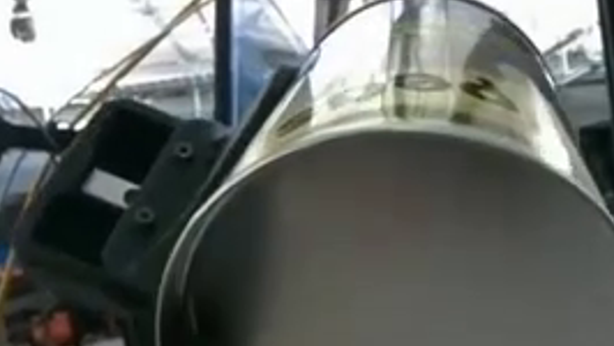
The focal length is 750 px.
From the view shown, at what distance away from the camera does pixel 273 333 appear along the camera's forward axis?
111 millimetres

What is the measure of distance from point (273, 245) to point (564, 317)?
42 millimetres

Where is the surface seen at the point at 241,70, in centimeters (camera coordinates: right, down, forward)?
(-6.2, -10.1, 78.4)

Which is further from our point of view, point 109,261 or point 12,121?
point 12,121

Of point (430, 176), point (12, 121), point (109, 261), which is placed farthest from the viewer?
point (12, 121)

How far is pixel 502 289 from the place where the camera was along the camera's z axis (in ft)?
0.331

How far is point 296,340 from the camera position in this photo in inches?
4.34

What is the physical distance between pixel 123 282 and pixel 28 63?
489.1 centimetres

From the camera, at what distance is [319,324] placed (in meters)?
0.108

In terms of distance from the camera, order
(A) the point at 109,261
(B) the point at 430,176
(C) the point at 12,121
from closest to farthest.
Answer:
1. (B) the point at 430,176
2. (A) the point at 109,261
3. (C) the point at 12,121

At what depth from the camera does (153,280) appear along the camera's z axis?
0.209 m

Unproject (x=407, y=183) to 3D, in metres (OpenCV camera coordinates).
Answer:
(0.013, 0.001, 0.098)

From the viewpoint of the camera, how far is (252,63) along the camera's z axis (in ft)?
2.685

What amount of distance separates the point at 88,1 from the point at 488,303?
16.107 feet

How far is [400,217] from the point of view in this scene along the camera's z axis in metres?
0.099

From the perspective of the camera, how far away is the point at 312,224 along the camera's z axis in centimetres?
10.2

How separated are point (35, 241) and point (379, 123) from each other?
0.154 meters

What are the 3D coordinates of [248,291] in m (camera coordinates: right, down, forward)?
(-0.008, 0.017, 0.109)

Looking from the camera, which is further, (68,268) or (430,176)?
(68,268)

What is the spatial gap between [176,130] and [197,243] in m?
0.142

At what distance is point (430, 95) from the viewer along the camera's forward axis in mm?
105
